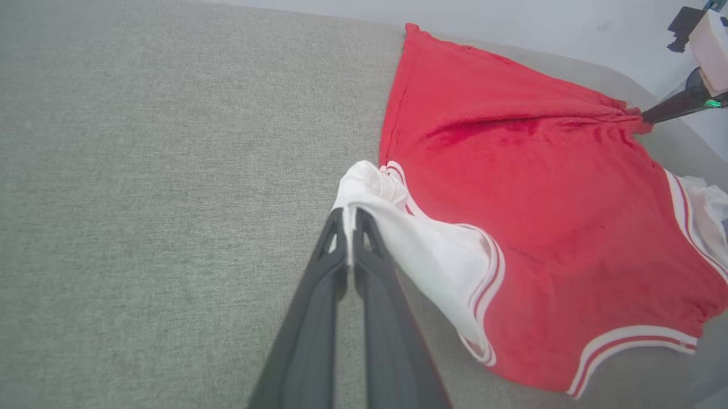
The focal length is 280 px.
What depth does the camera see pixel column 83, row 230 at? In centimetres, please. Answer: Pixel column 83, row 230 sits about 15.2 centimetres away.
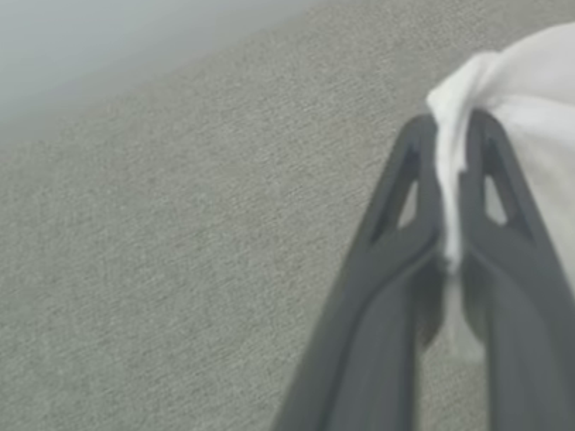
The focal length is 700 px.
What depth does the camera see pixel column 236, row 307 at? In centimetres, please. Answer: Pixel column 236, row 307 sits about 30.5 centimetres away.
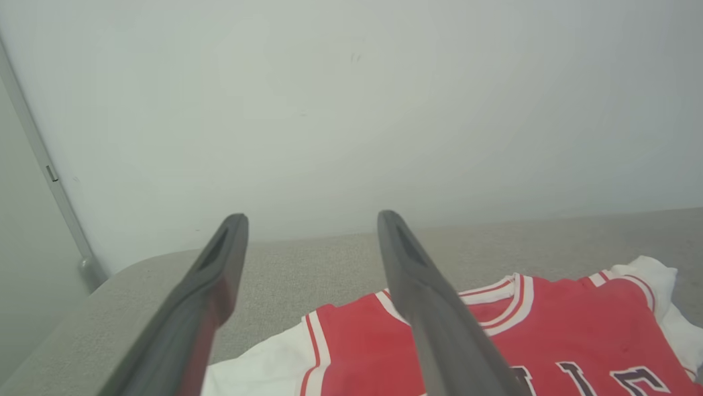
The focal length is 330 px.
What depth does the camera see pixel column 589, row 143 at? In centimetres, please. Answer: Pixel column 589, row 143 sits about 65.4 centimetres away.
